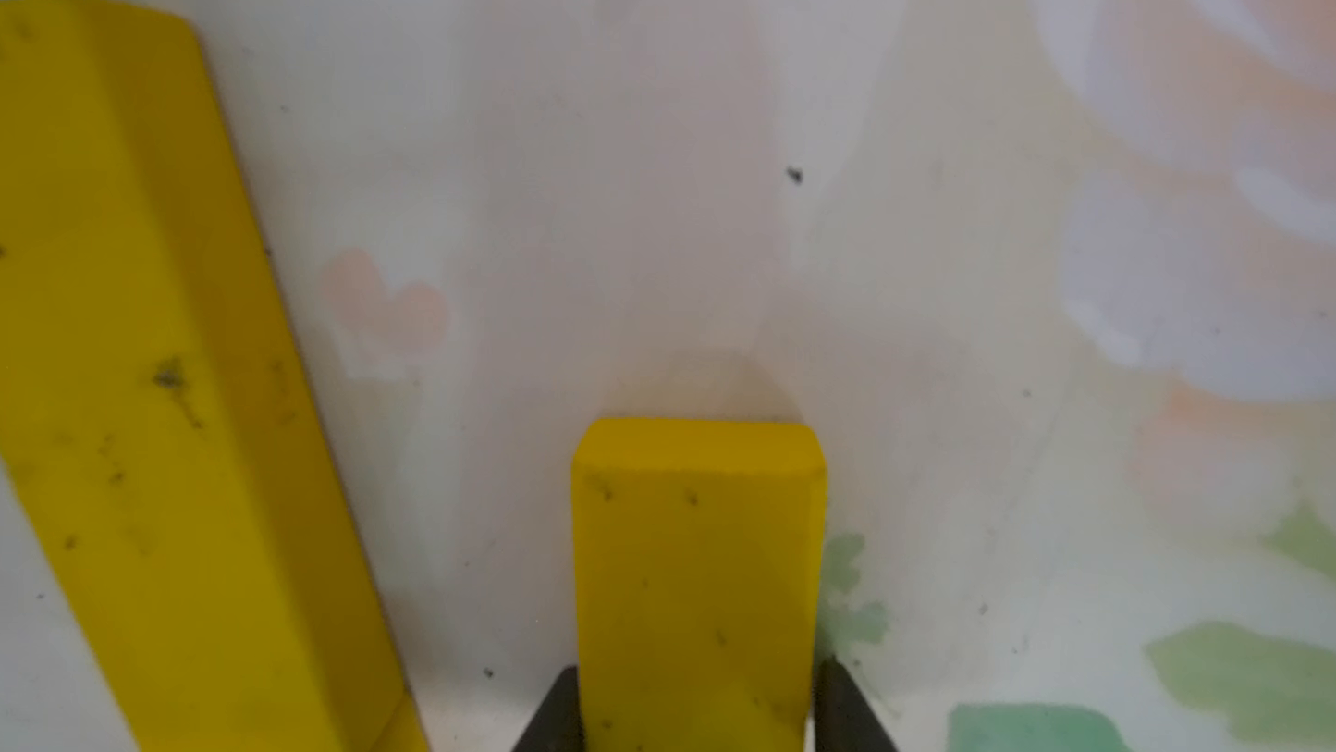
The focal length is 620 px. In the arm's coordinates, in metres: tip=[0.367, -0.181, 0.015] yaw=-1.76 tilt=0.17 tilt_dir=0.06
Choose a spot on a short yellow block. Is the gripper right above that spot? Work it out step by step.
Short yellow block: at (697, 564)
Going straight down, the gripper lands at: (709, 702)
Gap right in the picture ≈ -0.002 m
Gap up in the picture ≈ 0.031 m
Picture right, in the arm's axes = (cos(yaw), sin(yaw)) = (cos(-1.76), sin(-1.76)) = (-0.188, -0.982)
Picture up, in the arm's axes = (-sin(yaw), cos(yaw)) = (0.982, -0.188)
Move = gap right × picture right + gap up × picture up = -0.002 × (-0.188, -0.982) + 0.031 × (0.982, -0.188) = (0.031, -0.004) m
New position = tip + move = (0.367, -0.181) + (0.031, -0.004) = (0.398, -0.185) m
Distance to move = √(0.031² + (-0.004)²) = 0.031 m
Lined up (within 0.02 m)? 0.031 ≥ 0.02, so no
